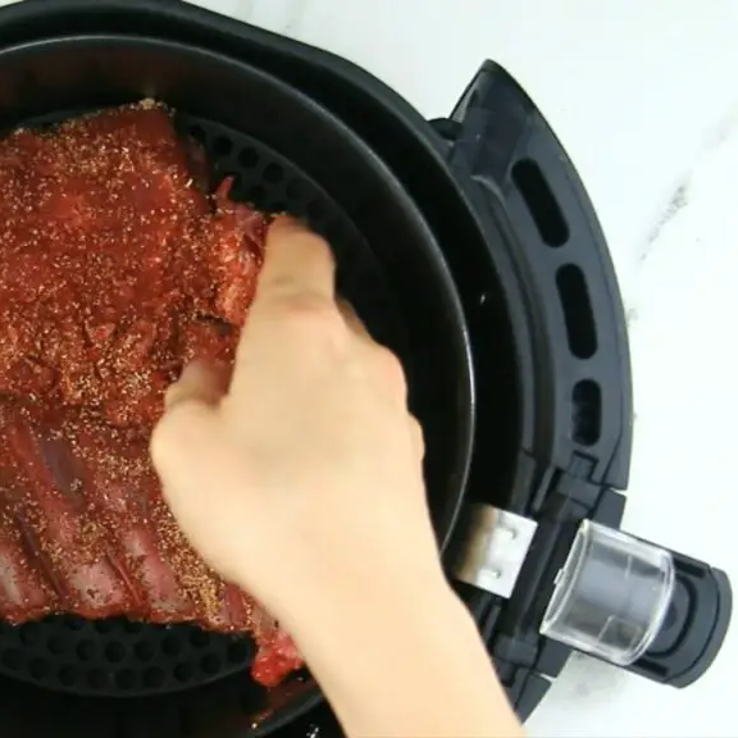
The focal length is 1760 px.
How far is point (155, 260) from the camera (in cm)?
54.1
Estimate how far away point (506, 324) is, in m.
0.50
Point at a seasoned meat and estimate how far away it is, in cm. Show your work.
Position in the image: (64, 363)
Edge pixels: (40, 130), (87, 615)
Size in the image = √((87 - 40)² + (615 - 130)²) = 487 px
Physical size ≈ 15.2 cm
Depth = focal length · physical size / size in the image = 1760 · 15.2 / 487 = 54.9 cm
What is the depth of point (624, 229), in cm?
58.1
